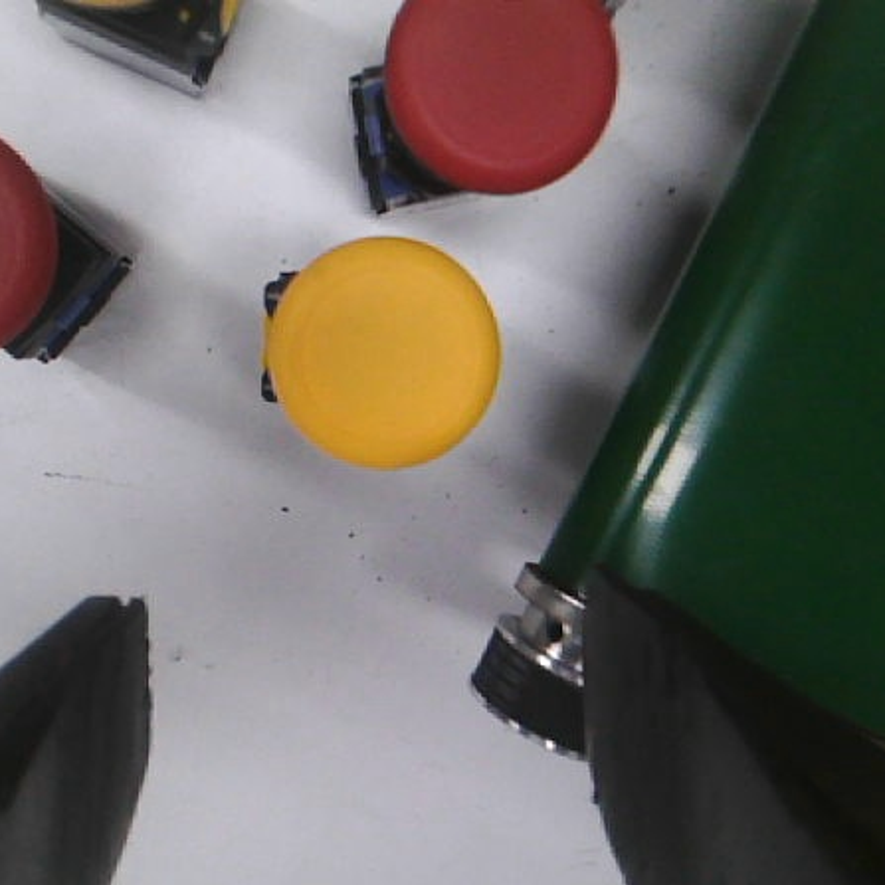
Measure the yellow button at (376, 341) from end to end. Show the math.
Physical span ≈ 3.8 cm
Endpoints: (320, 257), (448, 448)
Span in the image = √((448 - 320)² + (448 - 257)²) = 230 px
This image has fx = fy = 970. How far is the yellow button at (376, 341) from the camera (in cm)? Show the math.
Depth = focal length · physical span / span in the image = 970 · 3.8 / 230 = 16.0 cm
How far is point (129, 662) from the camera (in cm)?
11.4
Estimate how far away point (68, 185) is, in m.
0.221
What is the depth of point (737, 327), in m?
0.168
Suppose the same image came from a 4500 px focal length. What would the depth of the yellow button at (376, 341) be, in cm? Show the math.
Depth = focal length · physical span / span in the image = 4500 · 3.8 / 230 = 74.3 cm
